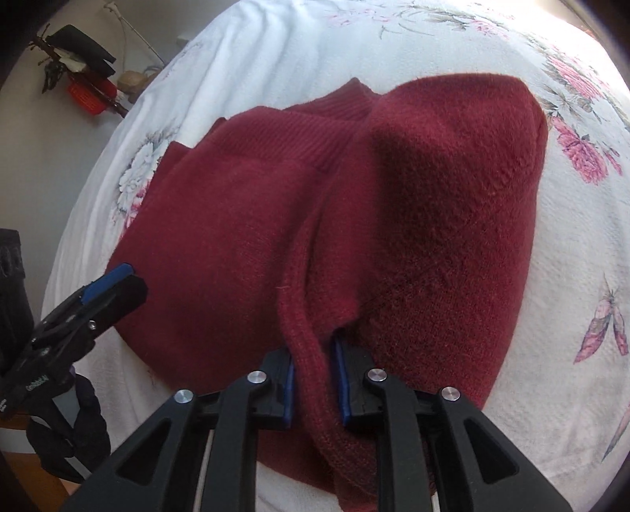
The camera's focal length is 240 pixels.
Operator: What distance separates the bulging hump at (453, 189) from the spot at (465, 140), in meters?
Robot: 0.031 m
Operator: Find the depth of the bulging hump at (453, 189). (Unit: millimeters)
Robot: 90 mm
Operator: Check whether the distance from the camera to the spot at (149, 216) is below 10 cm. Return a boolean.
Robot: false
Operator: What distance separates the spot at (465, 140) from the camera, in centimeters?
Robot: 9.0 cm
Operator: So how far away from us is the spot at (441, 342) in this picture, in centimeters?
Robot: 9.1 cm
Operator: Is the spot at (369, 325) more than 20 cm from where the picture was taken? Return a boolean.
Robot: false
